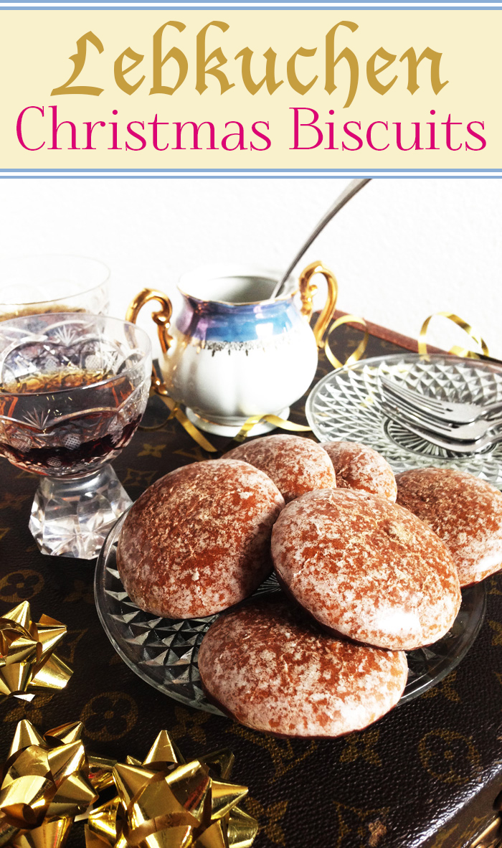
The round brown biscuit @ (x=295, y=674) is at a depth of 13 in.
Taking its longest dimension, the round brown biscuit @ (x=295, y=674) measures about 3 in.
The width across the porcelain creamer jug works out to 4 in.
The distance from the camera to the silver spoon is 21 in.
The picture puts the porcelain creamer jug at a depth of 20 in.
